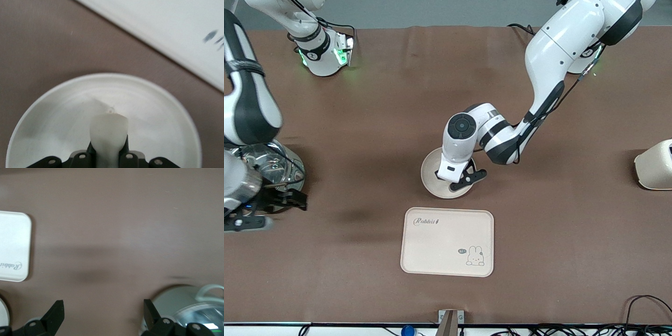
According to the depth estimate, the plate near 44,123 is 6.8 inches from the camera.
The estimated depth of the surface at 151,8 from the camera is 6.7 inches.
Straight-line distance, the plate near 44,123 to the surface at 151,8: 6.2 inches.
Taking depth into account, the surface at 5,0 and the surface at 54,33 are 2.1 inches apart.
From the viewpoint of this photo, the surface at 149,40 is 7.0 inches away.
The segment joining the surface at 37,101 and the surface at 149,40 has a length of 5.0 inches.
